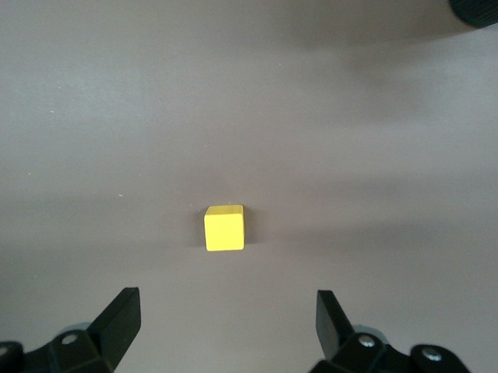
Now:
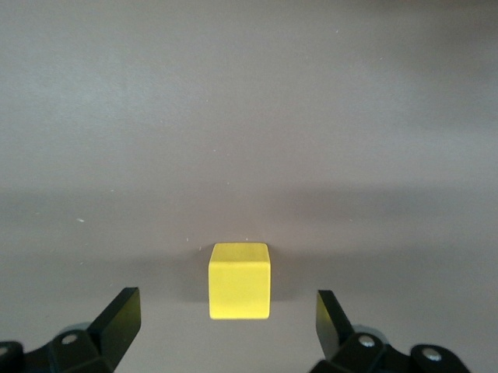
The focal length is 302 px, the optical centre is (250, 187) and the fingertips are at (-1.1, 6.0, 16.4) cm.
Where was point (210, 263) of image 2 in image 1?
[205, 216]
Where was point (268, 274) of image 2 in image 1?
[241, 221]
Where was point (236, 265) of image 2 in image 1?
[221, 215]
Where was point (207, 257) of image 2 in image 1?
[203, 214]
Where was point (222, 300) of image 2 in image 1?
[214, 238]
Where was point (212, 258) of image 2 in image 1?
[206, 214]
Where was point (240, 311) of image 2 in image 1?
[226, 245]
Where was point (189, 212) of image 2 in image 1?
[191, 187]
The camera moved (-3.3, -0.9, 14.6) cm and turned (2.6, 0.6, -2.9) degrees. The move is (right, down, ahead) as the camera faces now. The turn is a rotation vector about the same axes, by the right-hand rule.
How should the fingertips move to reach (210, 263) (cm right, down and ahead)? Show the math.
Match in image 1: (205, 216)
Lens distortion: small
With the camera's turn undone = (205, 216) rotated by (-2.6, -0.6, 2.9) degrees = (200, 228)
Parallax in y = 228 − 263 = -35 px
Pixels from centre = 228 − 187 = 41 px
Depth = (focal length × move down − pixels from centre × move ahead) ÷ parallax = (302 × (-0.9) − 41 × 14.6) ÷ (-35) = (-271.8 − 598.6) ÷ (-35) = -870.4 ÷ (-35) = 24.9 cm
Right of the camera = (x − centre x) × depth ÷ focal length = (210 − 250) × 24.9 ÷ 302 = -3.3 cm
Down from the camera = (y − centre y) × depth ÷ focal length = (263 − 187) × 24.9 ÷ 302 = 6.3 cm
Offset = (right, down, depth) − fingertips = (-3.3, 6.3, 24.9) − (-1.1, 6.0, 16.4) = (-2.2, 0.3, 8.5) cm
Between the fingers? no
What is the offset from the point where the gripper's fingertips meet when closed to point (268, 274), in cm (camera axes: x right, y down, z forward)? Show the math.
Match in image 1: (241, 221)
Lens distortion: small
With the camera's turn undone = (241, 221) rotated by (-2.6, -0.6, 2.9) degrees = (236, 234)
Parallax in y = 234 − 274 = -40 px
Pixels from centre = 234 − 187 = 47 px
Depth = (focal length × move down − pixels from centre × move ahead) ÷ parallax = (302 × (-0.9) − 47 × 14.6) ÷ (-40) = (-271.8 − 686.2) ÷ (-40) = -958 ÷ (-40) = 23.9 cm
Right of the camera = (x − centre x) × depth ÷ focal length = (268 − 250) × 23.9 ÷ 302 = 1.4 cm
Down from the camera = (y − centre y) × depth ÷ focal length = (274 − 187) × 23.9 ÷ 302 = 6.9 cm
Offset = (right, down, depth) − fingertips = (1.4, 6.9, 23.9) − (-1.1, 6.0, 16.4) = (2.5, 0.9, 7.5) cm
Between the fingers? no
